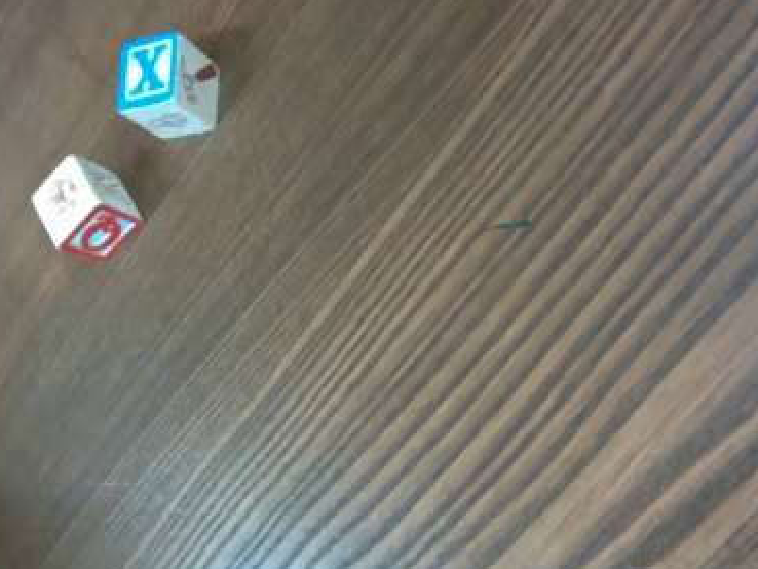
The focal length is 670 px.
**width of the blue-marked cube at (167, 70)?**
Roughly 1.6 inches.

**depth of the blue-marked cube at (167, 70)**
Roughly 10.3 inches.

